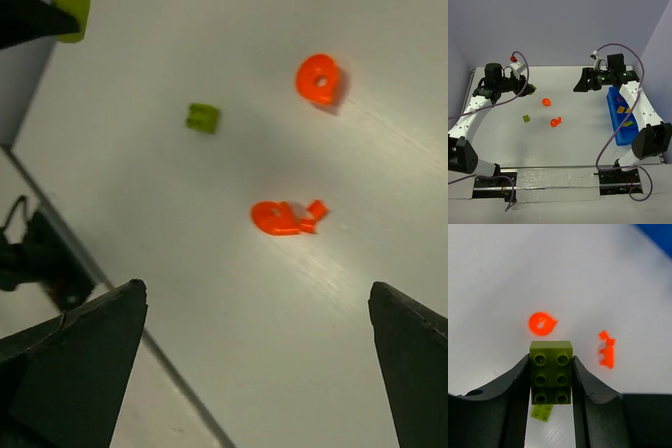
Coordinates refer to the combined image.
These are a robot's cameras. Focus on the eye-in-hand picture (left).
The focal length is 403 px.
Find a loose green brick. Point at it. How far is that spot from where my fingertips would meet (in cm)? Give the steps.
Where the fingertips would meet: pixel (256, 288), depth ≈ 14.9 cm
Loose green brick: pixel (203, 118), depth ≈ 48.3 cm
Forward = object depth − fingertip depth = 48.3 − 14.9 = 33.4 cm
Right of the fingertips ≈ -7.7 cm
Down from the fingertips ≈ -16.4 cm
Straight-line distance = √(forward² + right² + down²) = √(33.4² + (-7.7)² + (-16.4)²) = 38.0 cm
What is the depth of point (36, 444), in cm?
8.1
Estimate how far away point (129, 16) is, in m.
0.583
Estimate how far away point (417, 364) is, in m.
0.100
